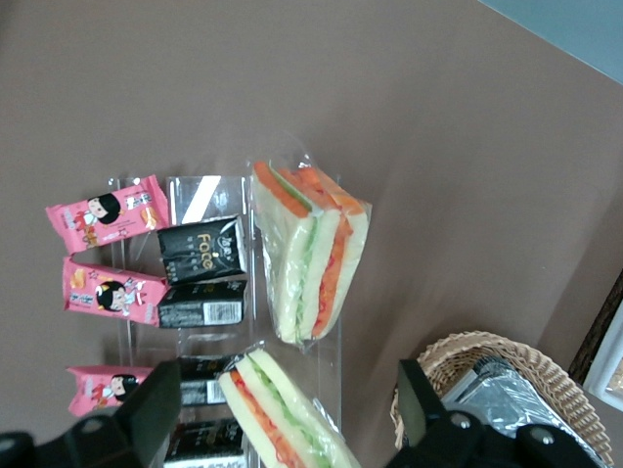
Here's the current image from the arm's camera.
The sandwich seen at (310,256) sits 228 mm from the camera.
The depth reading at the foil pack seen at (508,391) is 421 mm.
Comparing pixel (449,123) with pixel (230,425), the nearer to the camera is pixel (230,425).
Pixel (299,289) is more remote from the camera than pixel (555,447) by 166 mm.
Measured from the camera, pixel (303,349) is 486 mm away.
